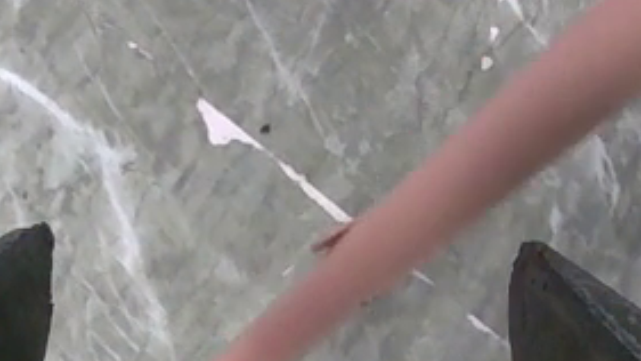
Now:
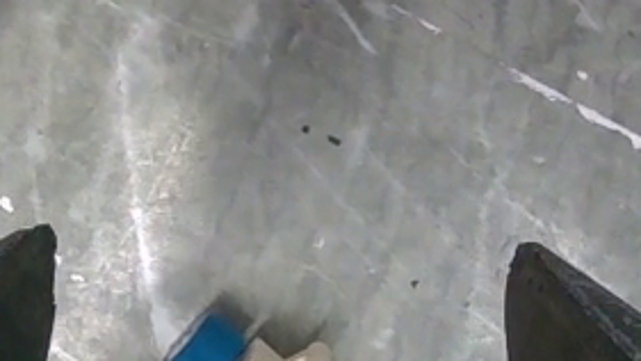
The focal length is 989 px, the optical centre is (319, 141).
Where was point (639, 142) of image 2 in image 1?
out of view
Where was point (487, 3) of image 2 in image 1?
out of view
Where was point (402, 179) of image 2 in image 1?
out of view
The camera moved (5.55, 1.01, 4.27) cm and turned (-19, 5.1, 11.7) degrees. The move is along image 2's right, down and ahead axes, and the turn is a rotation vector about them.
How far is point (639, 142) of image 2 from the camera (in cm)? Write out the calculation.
Same point in image 1: out of view, so can't triangulate
Estimated depth ≈ 27.9 cm
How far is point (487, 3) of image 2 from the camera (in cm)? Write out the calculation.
Same point in image 1: out of view, so can't triangulate
Estimated depth ≈ 27.4 cm
